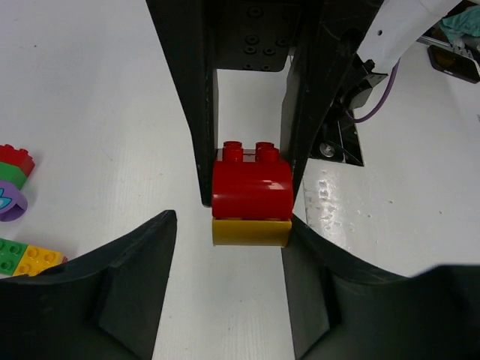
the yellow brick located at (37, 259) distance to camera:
29.0 centimeters
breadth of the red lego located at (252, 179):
3.2 centimeters
